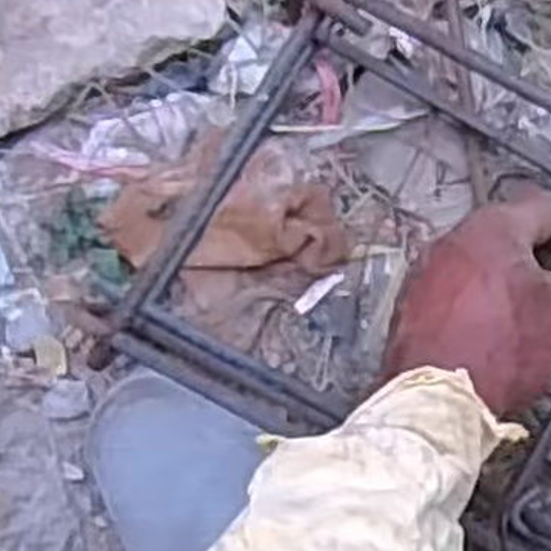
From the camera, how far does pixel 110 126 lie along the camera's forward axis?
65.4cm

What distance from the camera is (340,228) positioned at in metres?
0.664

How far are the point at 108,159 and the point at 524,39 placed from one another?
254 millimetres

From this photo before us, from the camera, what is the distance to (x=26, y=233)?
25.64 inches

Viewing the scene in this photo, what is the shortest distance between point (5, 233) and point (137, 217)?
0.074 m

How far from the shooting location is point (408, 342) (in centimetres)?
44.8

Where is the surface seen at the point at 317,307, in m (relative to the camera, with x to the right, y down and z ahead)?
(0.025, 0.018, 0.656)

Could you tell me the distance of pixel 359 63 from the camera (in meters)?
0.641

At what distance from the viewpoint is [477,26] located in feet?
2.141

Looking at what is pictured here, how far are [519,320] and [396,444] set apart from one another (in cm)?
9.6

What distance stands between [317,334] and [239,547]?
31.1 cm

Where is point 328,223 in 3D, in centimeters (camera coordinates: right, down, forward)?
(3.0, -2.9, 63.6)

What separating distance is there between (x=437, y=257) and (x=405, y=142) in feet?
0.601

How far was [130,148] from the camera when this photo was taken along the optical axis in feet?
2.148

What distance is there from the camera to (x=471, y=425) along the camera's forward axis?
41.6 cm

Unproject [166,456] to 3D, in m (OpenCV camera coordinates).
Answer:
(-0.055, 0.092, 0.593)

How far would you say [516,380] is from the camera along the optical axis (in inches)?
17.51

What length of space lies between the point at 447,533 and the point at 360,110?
1.060ft
